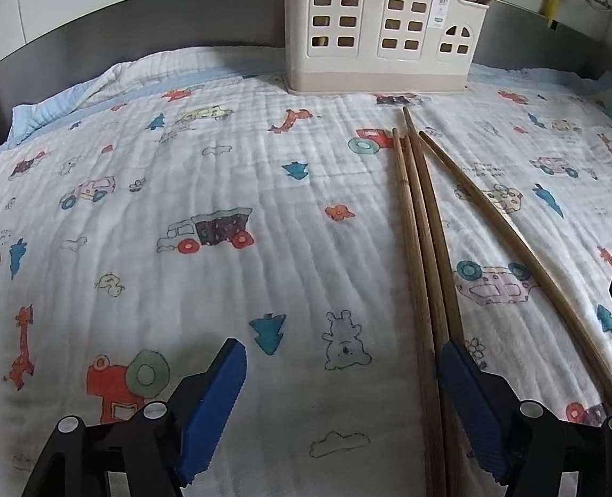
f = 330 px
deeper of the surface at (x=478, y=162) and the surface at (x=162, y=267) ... the surface at (x=478, y=162)
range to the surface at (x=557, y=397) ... 10.3 cm
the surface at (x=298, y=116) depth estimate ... 24.7 cm
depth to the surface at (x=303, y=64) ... 25.7 cm
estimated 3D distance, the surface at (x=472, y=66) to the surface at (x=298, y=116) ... 30.4 cm
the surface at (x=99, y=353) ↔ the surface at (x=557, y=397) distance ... 20.9 cm
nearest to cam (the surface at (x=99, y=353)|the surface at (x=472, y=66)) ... the surface at (x=99, y=353)
